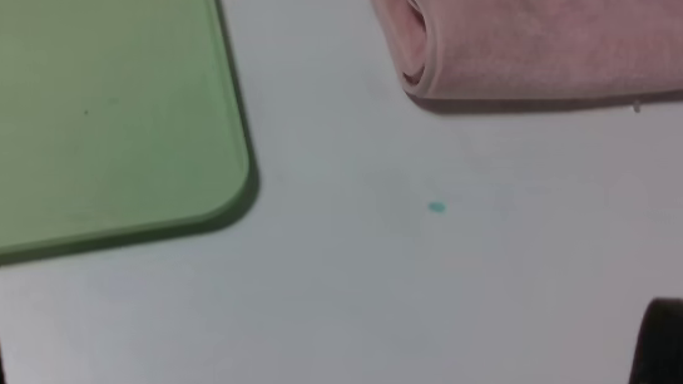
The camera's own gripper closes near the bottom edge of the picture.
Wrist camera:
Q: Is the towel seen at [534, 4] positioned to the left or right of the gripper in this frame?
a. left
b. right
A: b.
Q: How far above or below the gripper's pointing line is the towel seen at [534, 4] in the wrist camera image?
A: Up: 0.2in.
